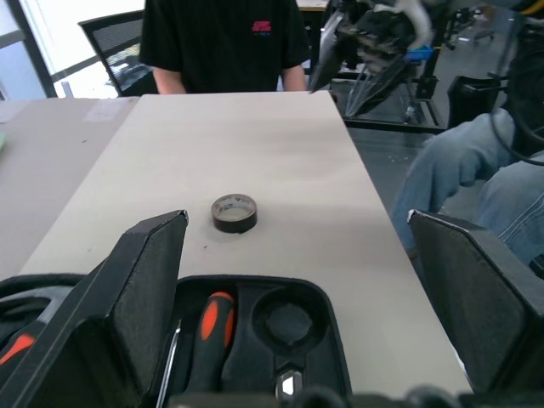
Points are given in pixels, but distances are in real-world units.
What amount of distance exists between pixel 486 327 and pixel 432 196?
1.039 meters

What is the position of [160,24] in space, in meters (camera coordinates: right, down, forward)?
(-0.285, -0.463, 0.852)

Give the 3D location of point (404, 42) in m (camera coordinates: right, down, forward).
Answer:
(0.124, -0.153, 0.314)

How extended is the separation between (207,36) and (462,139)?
0.749 m

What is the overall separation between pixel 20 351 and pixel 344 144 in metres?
0.450

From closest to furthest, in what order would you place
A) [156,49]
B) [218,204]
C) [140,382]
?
[140,382] < [218,204] < [156,49]

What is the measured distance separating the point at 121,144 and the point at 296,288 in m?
0.402

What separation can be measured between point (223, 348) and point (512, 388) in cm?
20.1

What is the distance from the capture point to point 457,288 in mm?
78

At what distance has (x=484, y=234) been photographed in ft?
0.252

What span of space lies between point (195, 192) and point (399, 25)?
28.5cm

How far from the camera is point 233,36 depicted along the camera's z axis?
0.875 meters

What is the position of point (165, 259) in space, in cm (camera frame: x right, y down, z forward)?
(-2.7, 1.4, 8.5)

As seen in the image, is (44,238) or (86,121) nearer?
(44,238)

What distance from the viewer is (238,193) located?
41.8 centimetres

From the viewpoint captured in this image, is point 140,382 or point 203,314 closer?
point 140,382

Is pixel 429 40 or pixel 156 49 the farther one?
pixel 156 49

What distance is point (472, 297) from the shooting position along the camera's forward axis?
0.239 ft

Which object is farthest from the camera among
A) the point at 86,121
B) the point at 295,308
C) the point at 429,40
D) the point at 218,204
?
the point at 86,121

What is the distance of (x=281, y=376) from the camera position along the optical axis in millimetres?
222

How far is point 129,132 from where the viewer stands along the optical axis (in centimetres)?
56.6

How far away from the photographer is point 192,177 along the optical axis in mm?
452

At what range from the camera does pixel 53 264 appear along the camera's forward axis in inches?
12.94
